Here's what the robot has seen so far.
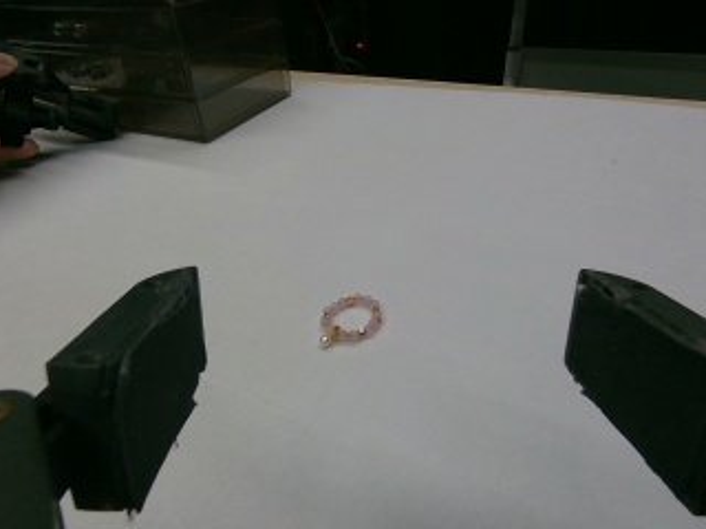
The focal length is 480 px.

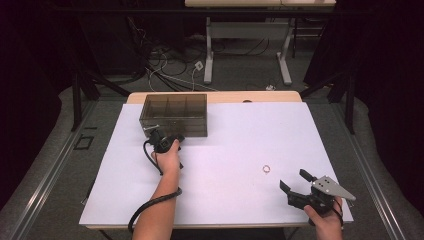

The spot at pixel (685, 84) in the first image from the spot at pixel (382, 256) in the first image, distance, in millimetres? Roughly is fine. 1234 mm
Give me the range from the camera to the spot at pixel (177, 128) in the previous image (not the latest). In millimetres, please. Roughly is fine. 391 mm
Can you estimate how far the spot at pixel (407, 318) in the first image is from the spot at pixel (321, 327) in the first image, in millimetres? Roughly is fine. 38 mm
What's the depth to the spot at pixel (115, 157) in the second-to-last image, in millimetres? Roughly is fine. 380 mm
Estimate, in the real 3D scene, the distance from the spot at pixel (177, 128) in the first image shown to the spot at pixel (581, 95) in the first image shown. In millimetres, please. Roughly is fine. 350 mm
